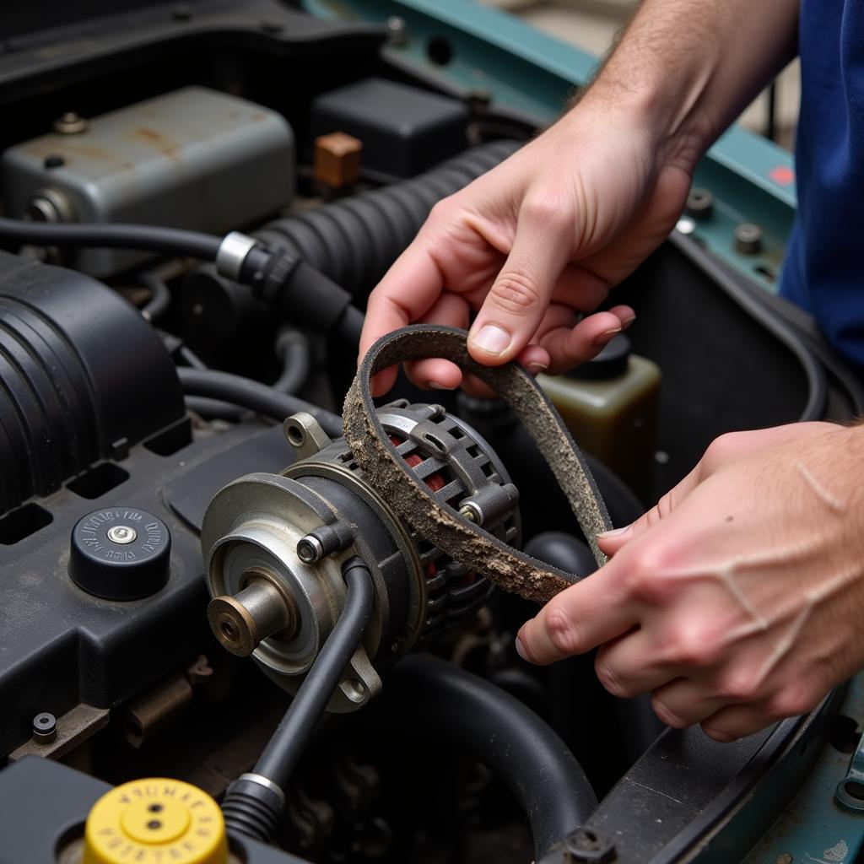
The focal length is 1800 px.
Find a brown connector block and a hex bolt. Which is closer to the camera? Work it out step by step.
Brown connector block: at (337, 159), depth ≈ 122.7 cm
Hex bolt: at (489, 504), depth ≈ 79.9 cm
Depths: 79.9 < 122.7
Answer: hex bolt
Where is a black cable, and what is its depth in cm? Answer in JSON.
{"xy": [299, 717], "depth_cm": 73.5}
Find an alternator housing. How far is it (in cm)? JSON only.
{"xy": [336, 526], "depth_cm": 77.8}
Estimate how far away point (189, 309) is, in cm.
109.2
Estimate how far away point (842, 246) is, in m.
1.07
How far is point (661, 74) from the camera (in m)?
1.04
